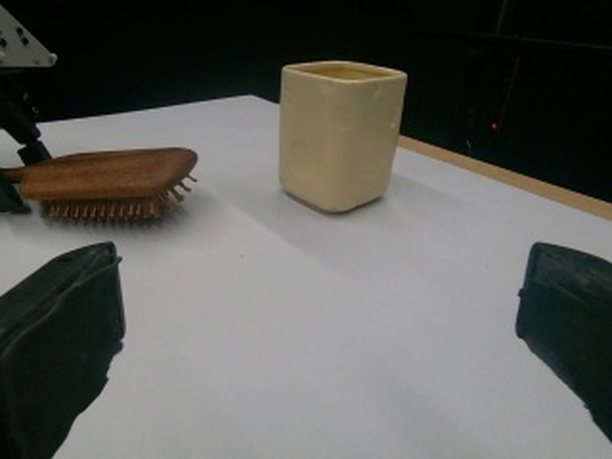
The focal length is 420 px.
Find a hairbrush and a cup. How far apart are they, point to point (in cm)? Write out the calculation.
Hairbrush: pixel (108, 180), depth ≈ 30.3 cm
Cup: pixel (341, 134), depth ≈ 31.4 cm
Gap across the image ≈ 17.5 cm
Depth gap = 31.4 - 30.3 = 1.1 cm
Distance = √(gap across the image² + depth gap²) = √(17.5² + 1.1²) = 17.5 cm
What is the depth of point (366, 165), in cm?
34.0
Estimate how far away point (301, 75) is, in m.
0.317
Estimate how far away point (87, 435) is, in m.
0.177
